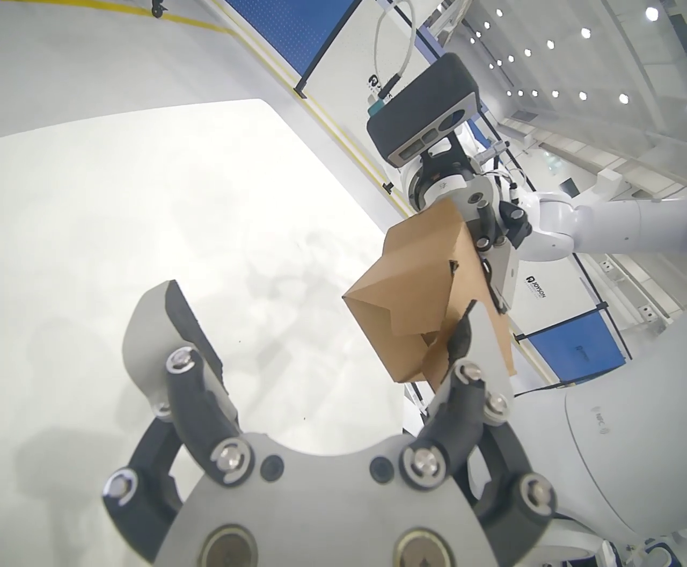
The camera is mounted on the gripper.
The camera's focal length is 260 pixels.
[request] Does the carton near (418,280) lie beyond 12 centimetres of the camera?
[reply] yep
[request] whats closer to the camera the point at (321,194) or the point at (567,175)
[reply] the point at (321,194)
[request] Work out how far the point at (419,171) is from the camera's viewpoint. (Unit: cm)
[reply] 25.8 centimetres
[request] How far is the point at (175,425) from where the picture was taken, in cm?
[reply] 6.5 centimetres
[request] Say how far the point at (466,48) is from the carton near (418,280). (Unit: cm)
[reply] 731.2 centimetres
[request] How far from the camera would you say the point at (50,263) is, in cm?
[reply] 19.6 centimetres
